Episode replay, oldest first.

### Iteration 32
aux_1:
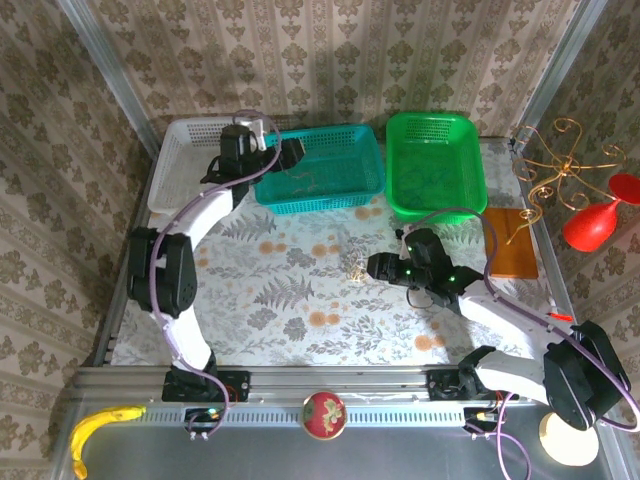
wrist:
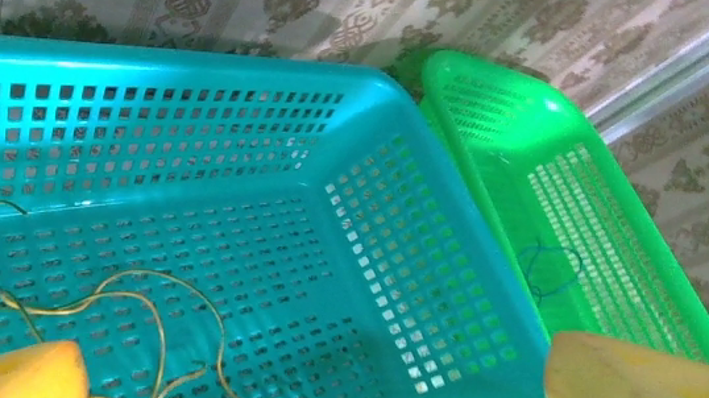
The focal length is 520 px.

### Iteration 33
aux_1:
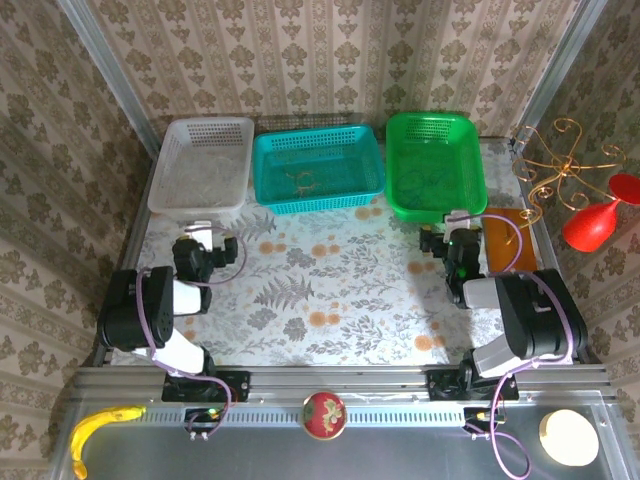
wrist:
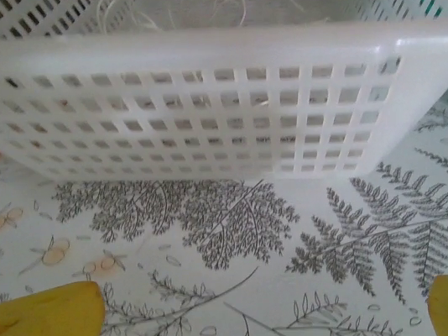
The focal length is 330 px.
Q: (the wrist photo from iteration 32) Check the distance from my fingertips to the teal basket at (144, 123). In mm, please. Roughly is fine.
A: 224 millimetres.
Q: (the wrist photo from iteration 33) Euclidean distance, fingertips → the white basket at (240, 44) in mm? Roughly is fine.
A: approx 69 millimetres
